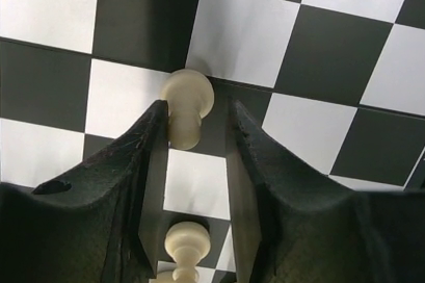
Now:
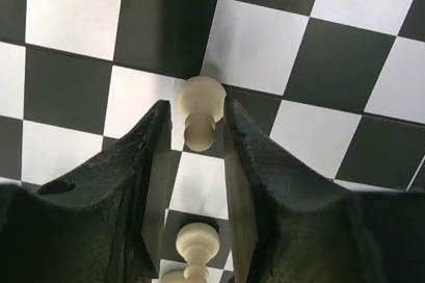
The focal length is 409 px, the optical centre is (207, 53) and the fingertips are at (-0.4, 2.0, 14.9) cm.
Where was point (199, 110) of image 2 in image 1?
[184, 105]
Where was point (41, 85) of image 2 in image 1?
[16, 81]
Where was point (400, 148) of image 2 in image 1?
[398, 141]
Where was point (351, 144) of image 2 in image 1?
[347, 138]
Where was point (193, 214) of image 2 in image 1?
[182, 213]
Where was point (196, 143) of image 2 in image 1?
[182, 139]
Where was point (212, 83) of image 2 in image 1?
[198, 77]
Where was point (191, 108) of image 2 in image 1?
[176, 103]
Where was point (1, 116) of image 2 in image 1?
out of view
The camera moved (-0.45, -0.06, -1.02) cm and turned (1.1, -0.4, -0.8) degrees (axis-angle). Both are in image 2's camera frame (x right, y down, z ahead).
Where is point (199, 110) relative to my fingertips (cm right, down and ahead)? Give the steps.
In image 1: (184, 105)
Lens distortion: small
With the camera's turn undone = (184, 105) rotated by (-1.1, 0.4, 0.8) degrees = (186, 113)
Disparity in x = 186 - 199 = -13 px
Pixels from centre = 186 - 207 = -21 px
Depth = (focal length × move right - pixels from centre × move ahead) / disparity = (409 × (-0.45) - (-21) × (-1.02)) / (-13) = (-184.05 - 21.42) / (-13) = -205.47 / (-13) = 15.8 cm
Right of the camera = (x - centre x) × depth / focal length = (199 - 207) × 15.8 / 409 = -0.3 cm
Down from the camera = (y - centre y) × depth / focal length = (110 - 53) × 15.8 / 409 = 2.2 cm
From the fingertips = (right, down, depth) - fingertips = (-0.3, 2.2, 15.8) - (-0.4, 2.0, 14.9) = (0.1, 0.2, 0.9) cm
Would the fingertips close on that exact spot? yes
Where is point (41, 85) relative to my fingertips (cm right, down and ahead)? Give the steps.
In image 1: (16, 81)
Lens distortion: small
With the camera's turn undone = (16, 81) rotated by (-1.1, 0.4, 0.8) degrees = (19, 86)
Disparity in x = 19 - 41 = -22 px
Pixels from centre = 19 - 207 = -188 px
Depth = (focal length × move right - pixels from centre × move ahead) / disparity = (409 × (-0.45) - (-188) × (-1.02)) / (-22) = (-184.05 - 191.76) / (-22) = -375.81 / (-22) = 17.1 cm
Right of the camera = (x - centre x) × depth / focal length = (41 - 207) × 17.1 / 409 = -6.9 cm
Down from the camera = (y - centre y) × depth / focal length = (85 - 53) × 17.1 / 409 = 1.3 cm
From the fingertips = (right, down, depth) - fingertips = (-6.9, 1.3, 17.1) - (-0.4, 2.0, 14.9) = (-6.5, -0.7, 2.2) cm
Would the fingertips close on that exact spot? no
